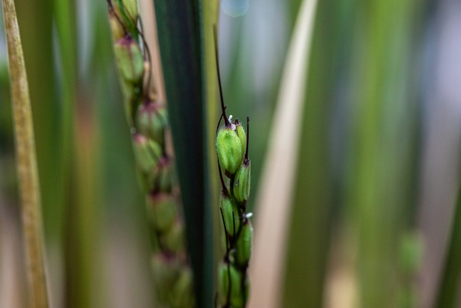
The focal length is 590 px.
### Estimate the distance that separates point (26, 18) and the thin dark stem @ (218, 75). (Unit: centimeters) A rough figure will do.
5cm

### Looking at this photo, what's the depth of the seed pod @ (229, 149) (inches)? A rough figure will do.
3in

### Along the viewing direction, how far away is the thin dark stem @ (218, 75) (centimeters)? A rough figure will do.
9cm

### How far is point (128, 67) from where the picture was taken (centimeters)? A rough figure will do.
10cm

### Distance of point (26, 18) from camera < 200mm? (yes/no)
yes

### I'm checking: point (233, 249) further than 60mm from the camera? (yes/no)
yes

